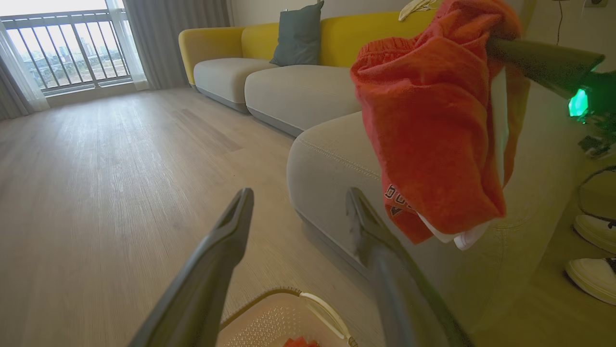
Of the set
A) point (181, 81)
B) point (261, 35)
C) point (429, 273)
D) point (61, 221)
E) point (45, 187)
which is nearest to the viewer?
point (429, 273)

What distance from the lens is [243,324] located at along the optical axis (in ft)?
1.437

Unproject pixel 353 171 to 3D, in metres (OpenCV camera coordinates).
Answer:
(0.099, 0.010, 0.500)

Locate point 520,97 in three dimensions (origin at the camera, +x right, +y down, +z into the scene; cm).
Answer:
(17.1, -5.5, 18.1)

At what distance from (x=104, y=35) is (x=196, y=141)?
2319 millimetres

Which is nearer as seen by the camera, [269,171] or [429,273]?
[429,273]

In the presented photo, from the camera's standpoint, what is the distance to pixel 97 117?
2.023 meters

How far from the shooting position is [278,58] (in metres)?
1.848

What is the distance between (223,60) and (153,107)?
801 millimetres

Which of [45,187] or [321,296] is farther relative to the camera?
[45,187]

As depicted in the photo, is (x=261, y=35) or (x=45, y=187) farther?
(x=261, y=35)

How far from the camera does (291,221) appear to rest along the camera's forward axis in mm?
845

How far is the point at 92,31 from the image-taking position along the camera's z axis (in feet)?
8.061

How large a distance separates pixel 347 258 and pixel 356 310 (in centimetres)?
12.2

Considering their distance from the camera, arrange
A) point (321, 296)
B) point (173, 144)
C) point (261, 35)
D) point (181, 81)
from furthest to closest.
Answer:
1. point (181, 81)
2. point (261, 35)
3. point (173, 144)
4. point (321, 296)

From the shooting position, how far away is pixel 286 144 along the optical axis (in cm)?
138.7

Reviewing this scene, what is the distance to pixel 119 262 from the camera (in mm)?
705

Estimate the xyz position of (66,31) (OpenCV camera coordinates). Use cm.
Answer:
(-250.5, -141.1, 230.8)

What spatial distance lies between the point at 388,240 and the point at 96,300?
0.856 metres

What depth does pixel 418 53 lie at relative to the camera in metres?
0.161

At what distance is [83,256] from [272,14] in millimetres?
2668

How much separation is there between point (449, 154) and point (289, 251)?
2.117ft

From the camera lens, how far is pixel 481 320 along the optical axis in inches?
15.29
